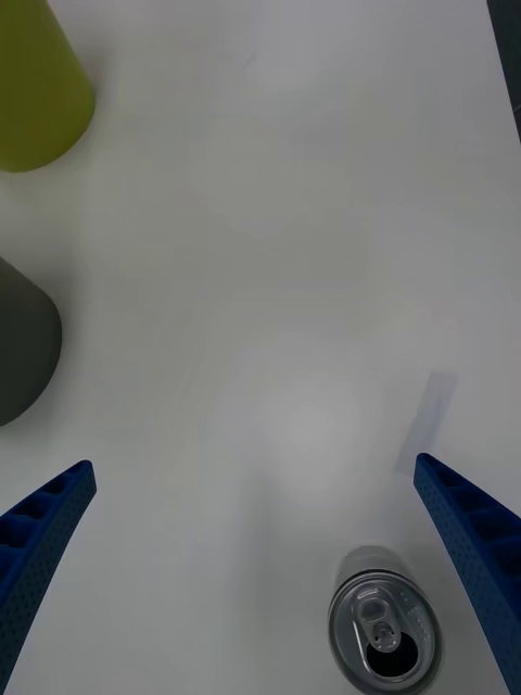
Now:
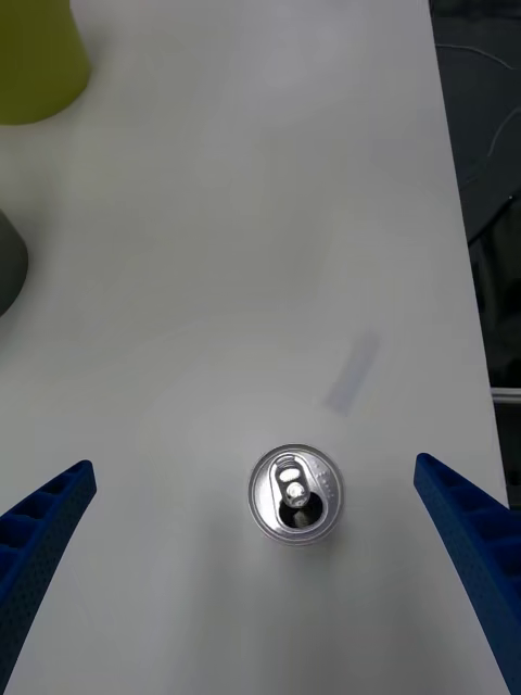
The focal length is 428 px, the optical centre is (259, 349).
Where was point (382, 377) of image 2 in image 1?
[457, 431]
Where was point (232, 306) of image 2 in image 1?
[280, 360]
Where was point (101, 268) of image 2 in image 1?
[136, 328]
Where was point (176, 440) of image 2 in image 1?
[238, 518]
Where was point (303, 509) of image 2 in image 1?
[393, 654]
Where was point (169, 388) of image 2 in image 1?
[224, 459]
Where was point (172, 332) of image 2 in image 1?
[218, 396]
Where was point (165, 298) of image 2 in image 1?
[206, 356]
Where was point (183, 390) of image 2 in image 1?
[239, 461]
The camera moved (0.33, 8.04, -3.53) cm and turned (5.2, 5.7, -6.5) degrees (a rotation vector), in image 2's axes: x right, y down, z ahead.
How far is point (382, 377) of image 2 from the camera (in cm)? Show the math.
Match in image 1: (457, 431)
Lens distortion: small
Corrected for the turn = (457, 431) rotated by (-5.2, -5.7, 6.5) degrees = (399, 487)
Shift in y = 487 - 377 = 110 px
Pixels from centre = 487 - 349 = 138 px
Depth = (focal length × move down - pixels from centre × move ahead) / shift = (428 × 8.04 - 138 × (-3.53)) / 110 = (3441.12 - (-487.14)) / 110 = 3928.26 / 110 = 35.7 cm
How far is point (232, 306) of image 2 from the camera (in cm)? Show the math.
Match in image 1: (280, 360)
Lens distortion: small
Corrected for the turn = (280, 360) rotated by (-5.2, -5.7, 6.5) degrees = (234, 399)
Shift in y = 399 - 306 = 93 px
Pixels from centre = 399 - 349 = 50 px
Depth = (focal length × move down - pixels from centre × move ahead) / shift = (428 × 8.04 - 50 × (-3.53)) / 93 = (3441.12 - (-176.5)) / 93 = 3617.62 / 93 = 38.9 cm
